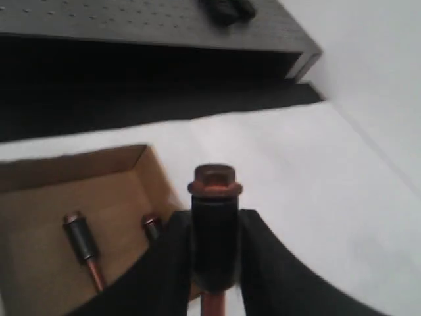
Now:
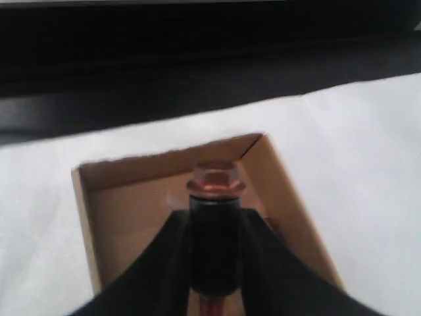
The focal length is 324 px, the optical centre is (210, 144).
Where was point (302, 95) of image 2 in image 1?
[187, 119]
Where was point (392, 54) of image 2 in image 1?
[262, 93]
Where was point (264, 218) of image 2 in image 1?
[149, 216]
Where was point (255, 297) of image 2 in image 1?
on the gripper
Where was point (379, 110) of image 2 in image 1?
[249, 134]
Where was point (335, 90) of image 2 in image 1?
[215, 117]
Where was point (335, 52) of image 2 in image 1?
[217, 88]
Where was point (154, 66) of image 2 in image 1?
[54, 89]
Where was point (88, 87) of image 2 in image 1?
out of view
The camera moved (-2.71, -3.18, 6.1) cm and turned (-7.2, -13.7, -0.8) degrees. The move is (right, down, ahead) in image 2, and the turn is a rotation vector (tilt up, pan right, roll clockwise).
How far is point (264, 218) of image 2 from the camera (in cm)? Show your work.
Same point in image 1: (149, 216)
Lens distortion: small
Without the rotation = (149, 216) rotated by (7.2, 13.7, 0.8) degrees = (227, 173)
Parallax in y = 173 - 218 = -45 px
Pixels from centre = 173 - 144 = 29 px
Depth = (focal length × move down - pixels from centre × move ahead) / parallax = (324 × (-3.18) - 29 × 6.1) / (-45) = (-1030.32 - 176.9) / (-45) = -1207.22 / (-45) = 26.8 cm
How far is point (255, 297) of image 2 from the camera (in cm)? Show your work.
Same point in image 1: it moves with the camera, so can't triangulate
Depth by eye ≈ 8.6 cm
